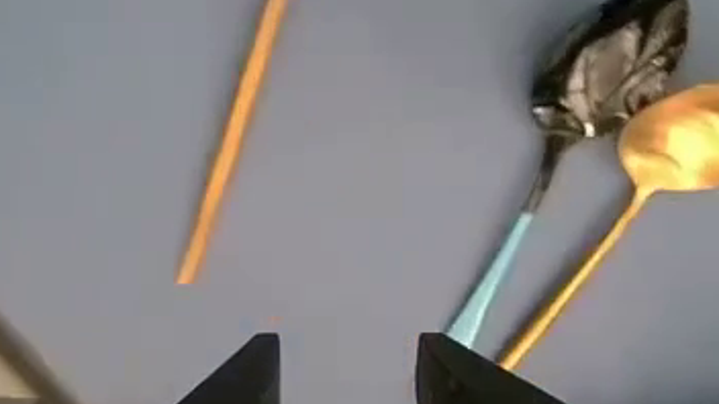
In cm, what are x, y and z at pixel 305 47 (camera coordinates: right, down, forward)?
(-2.0, -5.6, 24.6)

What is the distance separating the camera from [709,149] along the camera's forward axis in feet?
0.794

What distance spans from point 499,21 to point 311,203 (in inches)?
3.93

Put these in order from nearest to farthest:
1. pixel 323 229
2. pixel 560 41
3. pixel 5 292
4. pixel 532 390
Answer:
1. pixel 532 390
2. pixel 560 41
3. pixel 323 229
4. pixel 5 292

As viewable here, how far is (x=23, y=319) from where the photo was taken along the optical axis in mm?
316

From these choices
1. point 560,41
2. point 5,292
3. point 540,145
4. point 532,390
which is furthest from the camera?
point 5,292

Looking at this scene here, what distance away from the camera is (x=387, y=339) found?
312 millimetres

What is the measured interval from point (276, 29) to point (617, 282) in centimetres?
17.7

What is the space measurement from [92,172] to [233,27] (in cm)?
8.9

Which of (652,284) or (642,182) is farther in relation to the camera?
(652,284)

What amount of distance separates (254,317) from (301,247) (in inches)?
1.84

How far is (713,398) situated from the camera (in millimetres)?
321

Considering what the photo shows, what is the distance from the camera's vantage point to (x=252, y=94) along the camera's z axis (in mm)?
253

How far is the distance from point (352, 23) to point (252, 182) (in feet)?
0.250

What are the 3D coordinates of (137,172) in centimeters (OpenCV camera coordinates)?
(-9.3, -1.2, 27.4)

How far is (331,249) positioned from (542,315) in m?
0.097

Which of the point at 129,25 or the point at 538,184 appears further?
the point at 538,184

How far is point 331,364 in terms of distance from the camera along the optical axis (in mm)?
321

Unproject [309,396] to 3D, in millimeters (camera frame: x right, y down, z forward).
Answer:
(-26, 100, 334)

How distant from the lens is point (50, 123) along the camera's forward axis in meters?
0.264

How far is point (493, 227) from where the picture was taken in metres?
0.279

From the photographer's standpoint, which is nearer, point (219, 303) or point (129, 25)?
point (129, 25)

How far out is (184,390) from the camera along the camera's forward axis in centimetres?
33.6
